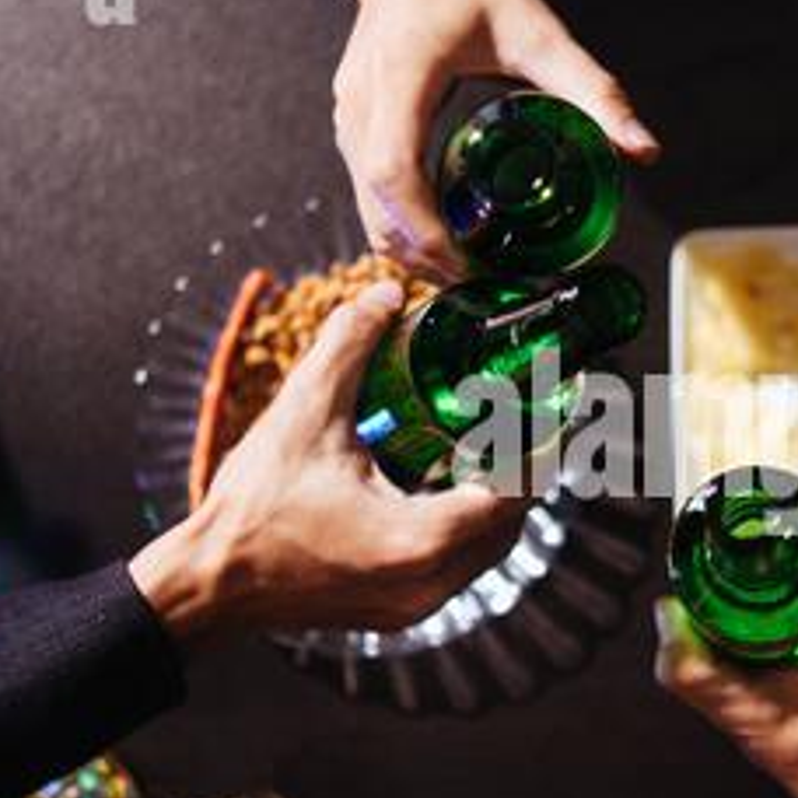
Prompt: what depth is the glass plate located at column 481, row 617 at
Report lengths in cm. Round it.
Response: 73cm

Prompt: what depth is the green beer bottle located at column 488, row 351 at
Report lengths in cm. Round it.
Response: 64cm

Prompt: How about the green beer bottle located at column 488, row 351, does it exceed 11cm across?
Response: no

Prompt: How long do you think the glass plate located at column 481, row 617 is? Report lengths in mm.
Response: 215mm

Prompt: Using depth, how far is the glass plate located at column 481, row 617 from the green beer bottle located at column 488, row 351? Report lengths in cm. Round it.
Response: 13cm

